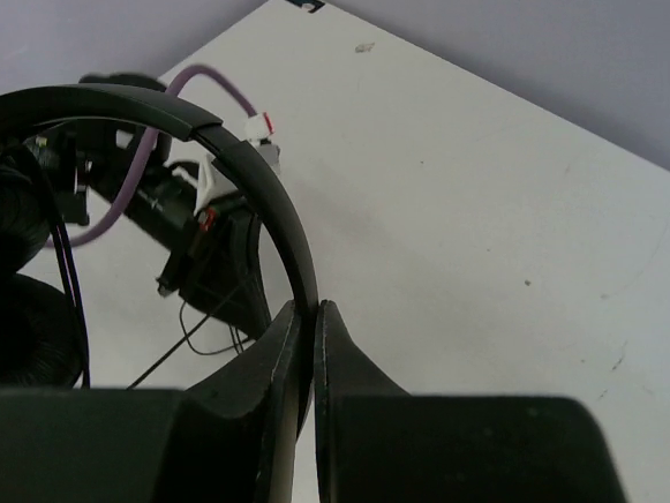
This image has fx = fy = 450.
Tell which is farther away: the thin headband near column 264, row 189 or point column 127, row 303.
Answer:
point column 127, row 303
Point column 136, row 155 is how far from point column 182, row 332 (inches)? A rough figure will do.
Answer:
about 10 in
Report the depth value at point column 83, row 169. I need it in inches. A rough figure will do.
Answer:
about 14 in
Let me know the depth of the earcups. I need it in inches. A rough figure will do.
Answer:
about 7 in
